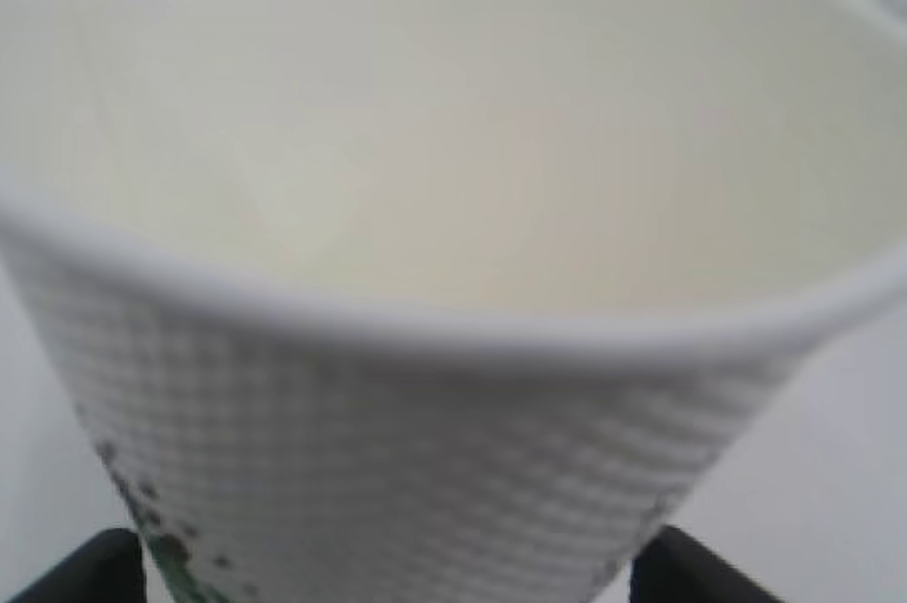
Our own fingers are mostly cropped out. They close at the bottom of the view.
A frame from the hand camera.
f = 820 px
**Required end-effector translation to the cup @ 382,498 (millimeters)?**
1mm left / 43mm up / 49mm back

